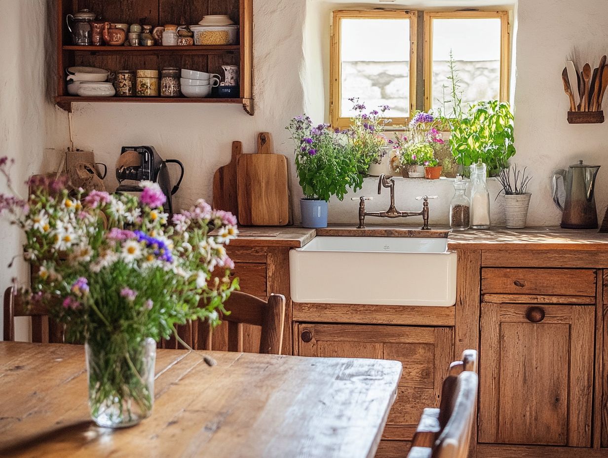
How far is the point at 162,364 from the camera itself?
1745 millimetres

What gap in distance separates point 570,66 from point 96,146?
2275 millimetres

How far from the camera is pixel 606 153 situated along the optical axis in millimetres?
3334

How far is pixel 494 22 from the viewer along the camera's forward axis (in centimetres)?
361

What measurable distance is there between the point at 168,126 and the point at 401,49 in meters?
1.23

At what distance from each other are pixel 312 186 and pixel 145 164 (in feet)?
2.57

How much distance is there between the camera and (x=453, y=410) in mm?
1109

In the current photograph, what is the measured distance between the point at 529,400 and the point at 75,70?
2459 millimetres

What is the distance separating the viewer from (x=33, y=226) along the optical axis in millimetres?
1215

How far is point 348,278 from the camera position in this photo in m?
2.88

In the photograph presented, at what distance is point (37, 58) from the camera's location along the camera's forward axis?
329 centimetres

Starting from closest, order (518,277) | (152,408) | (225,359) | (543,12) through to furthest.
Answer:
(152,408) < (225,359) < (518,277) < (543,12)

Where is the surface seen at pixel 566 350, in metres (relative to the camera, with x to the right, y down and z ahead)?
(1.01, 0.47, 2.80)

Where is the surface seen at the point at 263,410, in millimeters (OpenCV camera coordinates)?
(-80, 358, 1430)

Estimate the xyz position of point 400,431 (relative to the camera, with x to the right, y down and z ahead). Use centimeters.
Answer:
(38, 80, 289)

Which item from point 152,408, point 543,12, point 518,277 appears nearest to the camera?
point 152,408

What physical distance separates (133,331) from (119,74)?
94.9 inches

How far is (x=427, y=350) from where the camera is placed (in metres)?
2.87

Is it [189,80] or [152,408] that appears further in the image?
[189,80]

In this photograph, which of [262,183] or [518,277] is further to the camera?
[262,183]

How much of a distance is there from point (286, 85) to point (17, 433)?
2429mm

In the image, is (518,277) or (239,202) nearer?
(518,277)

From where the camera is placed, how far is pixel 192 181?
3.56m
